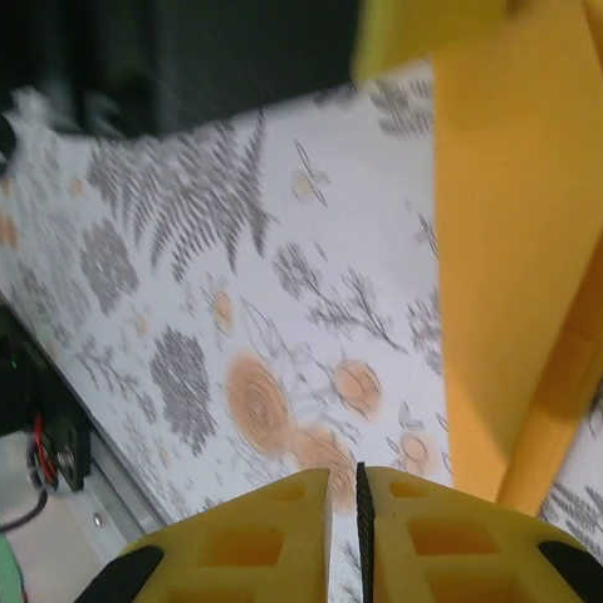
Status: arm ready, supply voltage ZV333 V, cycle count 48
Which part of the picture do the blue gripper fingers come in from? The bottom, but they're yellow, not blue.
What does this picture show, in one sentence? It shows a close view from a yellow gripper over a botanical-patterned surface with a folded orange-yellow item lying on it.
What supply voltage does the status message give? ZV333 V
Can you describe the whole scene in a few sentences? A pale surface printed with grey ferns, leafy sprigs and soft orange flowers fills most of the view, with a folded orange-yellow sheet-like item on the right. Yellow gripper fingers with black parts reach in from the bottom edge. A dark object sits at the upper left, and some hardware with wires shows at the lower left.
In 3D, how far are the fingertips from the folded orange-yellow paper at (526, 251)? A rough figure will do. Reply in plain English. My estimate: 62mm.
